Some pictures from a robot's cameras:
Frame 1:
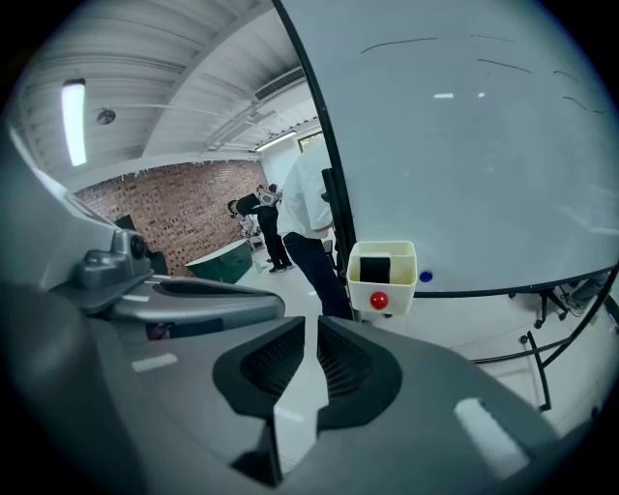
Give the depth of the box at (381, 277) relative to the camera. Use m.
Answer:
approx. 0.23 m
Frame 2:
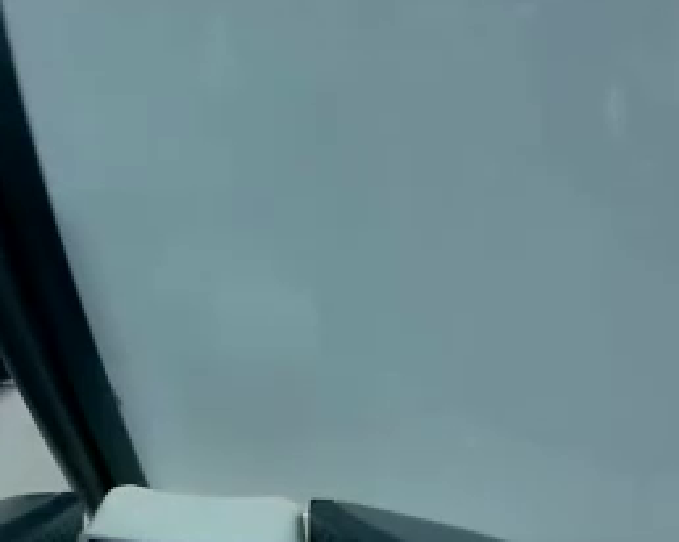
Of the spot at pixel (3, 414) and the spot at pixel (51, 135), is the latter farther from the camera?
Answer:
no
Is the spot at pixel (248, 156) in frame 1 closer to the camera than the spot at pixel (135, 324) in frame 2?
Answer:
no
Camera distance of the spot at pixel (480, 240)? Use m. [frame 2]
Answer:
approx. 0.12 m
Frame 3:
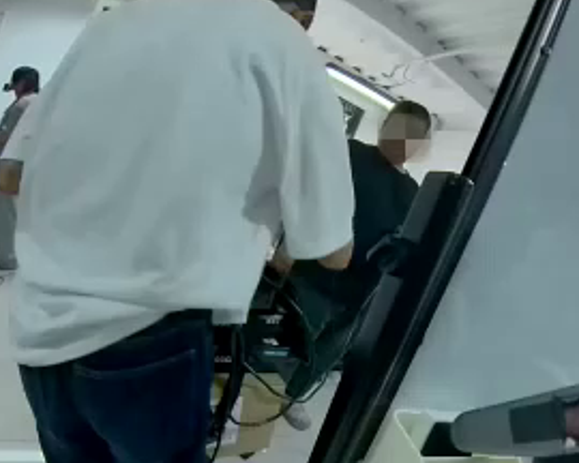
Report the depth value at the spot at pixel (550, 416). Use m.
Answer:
approx. 0.10 m
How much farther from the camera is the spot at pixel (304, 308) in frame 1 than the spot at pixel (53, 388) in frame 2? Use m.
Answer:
1.28 m
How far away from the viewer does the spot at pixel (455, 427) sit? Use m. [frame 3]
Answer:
approx. 0.15 m
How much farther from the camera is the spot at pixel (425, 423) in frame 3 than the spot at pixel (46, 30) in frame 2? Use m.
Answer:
0.14 m
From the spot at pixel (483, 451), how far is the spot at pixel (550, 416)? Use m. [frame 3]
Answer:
approx. 0.05 m
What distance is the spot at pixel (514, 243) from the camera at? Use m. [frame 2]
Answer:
approx. 0.12 m
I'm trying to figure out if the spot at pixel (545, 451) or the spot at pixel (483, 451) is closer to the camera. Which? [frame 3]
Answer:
the spot at pixel (545, 451)
